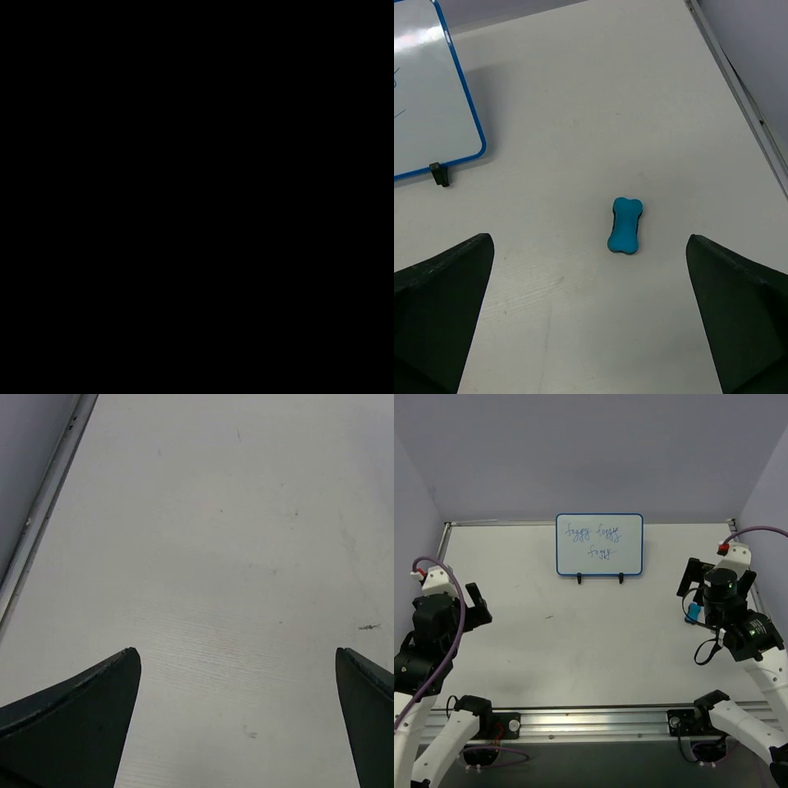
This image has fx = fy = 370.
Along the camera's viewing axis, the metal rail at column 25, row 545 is 42.2 cm out.
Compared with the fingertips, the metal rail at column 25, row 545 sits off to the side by 26.2 cm left.
